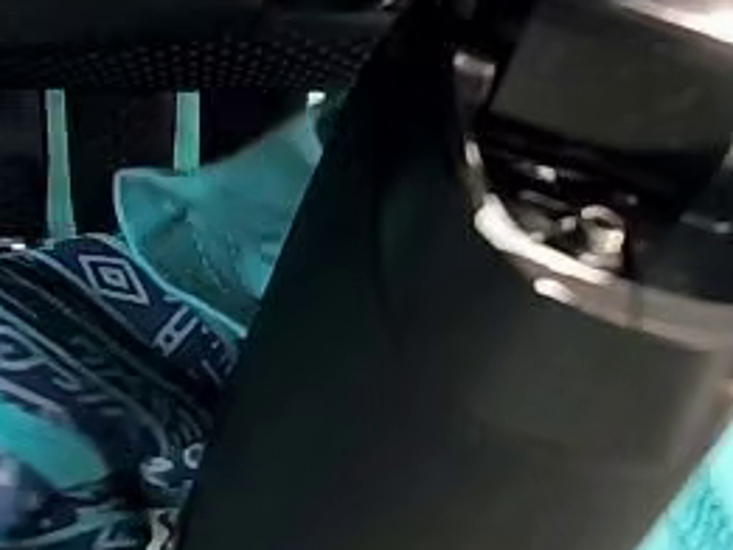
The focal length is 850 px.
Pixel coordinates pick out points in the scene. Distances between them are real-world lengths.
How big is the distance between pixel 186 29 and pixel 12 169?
0.042 meters

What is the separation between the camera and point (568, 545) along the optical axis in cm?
6.7

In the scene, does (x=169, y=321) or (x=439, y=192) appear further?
(x=169, y=321)

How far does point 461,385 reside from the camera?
0.193 ft

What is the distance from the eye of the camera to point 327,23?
0.241 feet

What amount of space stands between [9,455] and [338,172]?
5.0 cm

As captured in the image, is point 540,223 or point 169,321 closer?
point 540,223

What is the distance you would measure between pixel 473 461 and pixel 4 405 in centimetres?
5.3

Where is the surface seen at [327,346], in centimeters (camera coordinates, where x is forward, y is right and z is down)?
(6.3, -0.3, 0.5)

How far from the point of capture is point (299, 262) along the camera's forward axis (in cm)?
6.6

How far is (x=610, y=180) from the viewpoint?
6.6 cm

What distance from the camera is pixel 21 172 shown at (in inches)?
3.95

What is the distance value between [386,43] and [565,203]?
18 mm

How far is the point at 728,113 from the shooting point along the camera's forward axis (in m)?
0.064

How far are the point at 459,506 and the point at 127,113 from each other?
0.066 meters

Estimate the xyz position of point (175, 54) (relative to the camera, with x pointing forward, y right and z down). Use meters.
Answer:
(0.078, -0.018, -0.021)

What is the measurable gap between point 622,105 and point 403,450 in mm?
28

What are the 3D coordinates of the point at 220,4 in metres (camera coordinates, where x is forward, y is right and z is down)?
(0.065, -0.011, -0.021)

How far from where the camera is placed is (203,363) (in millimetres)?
96

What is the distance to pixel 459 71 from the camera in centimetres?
5.9
